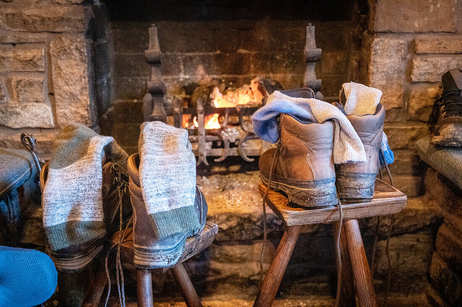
The cream knitted sock near (360, 99) appears at a camera distance of 970 millimeters.
Seen from the camera, the wool sock near (77, 186) lies at a depth of 860 millimeters.
Of the two, the stone block near (70, 81) and the stool seat near (330, 214), the one nearest the camera is the stool seat.
The scene depth at the brown leather hiking boot near (302, 160) is 902 millimeters.
The distance from the brown leather hiking boot near (302, 160) to the wool sock near (77, 186) is 378 millimeters.
From the viewpoint of this photo, the spot at (87, 178) is 862 millimeters away.
Looking through the camera, the spot at (327, 55) is about 1485 millimeters away.
